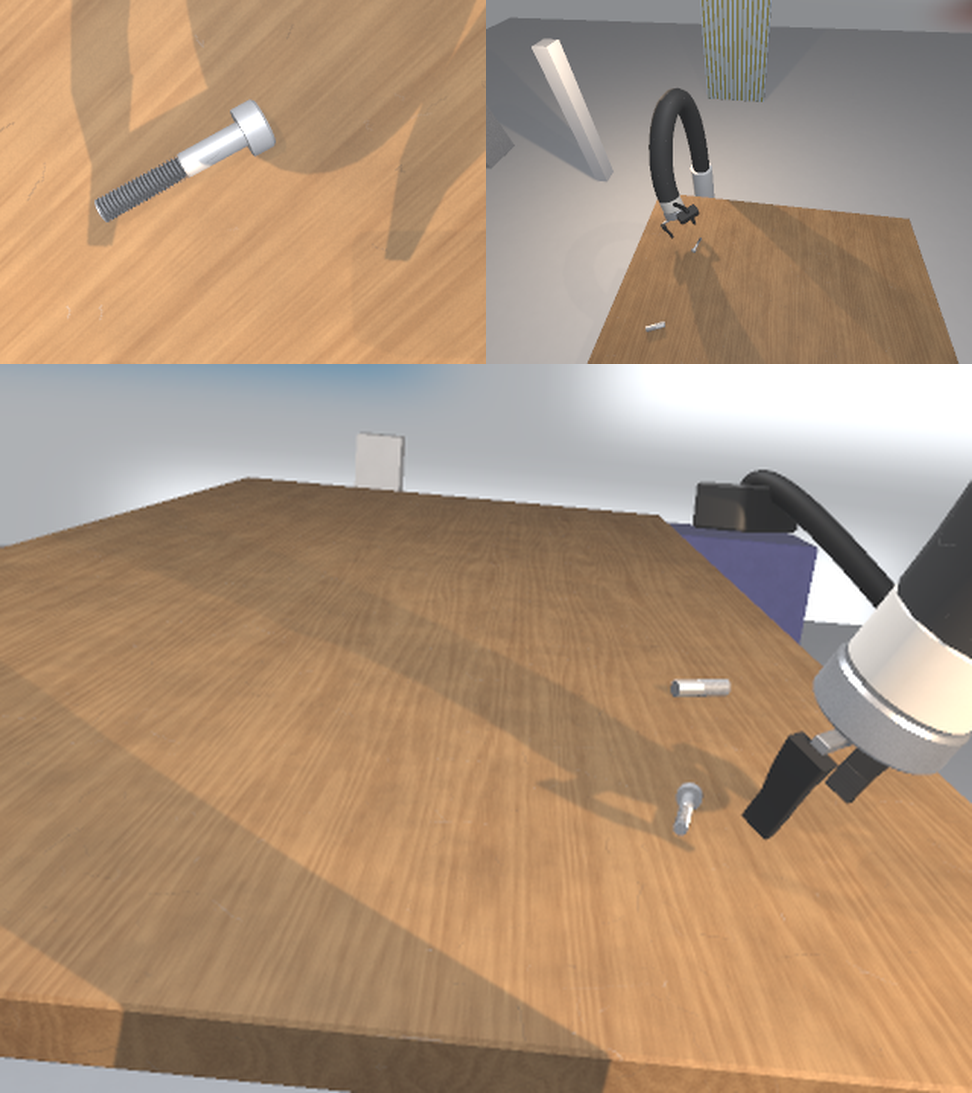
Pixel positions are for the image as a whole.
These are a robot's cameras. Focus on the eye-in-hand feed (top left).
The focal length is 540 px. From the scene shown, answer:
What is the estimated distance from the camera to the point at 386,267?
6.57 inches

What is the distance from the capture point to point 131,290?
0.164 m

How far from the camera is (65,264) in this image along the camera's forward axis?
163 millimetres

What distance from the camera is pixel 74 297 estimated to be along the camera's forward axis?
0.163 meters

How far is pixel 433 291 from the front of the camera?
0.168 meters

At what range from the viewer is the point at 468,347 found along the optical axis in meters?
0.169

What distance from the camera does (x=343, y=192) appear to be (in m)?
0.166

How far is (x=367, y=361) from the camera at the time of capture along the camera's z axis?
0.167 m

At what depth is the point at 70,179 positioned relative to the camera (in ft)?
0.533
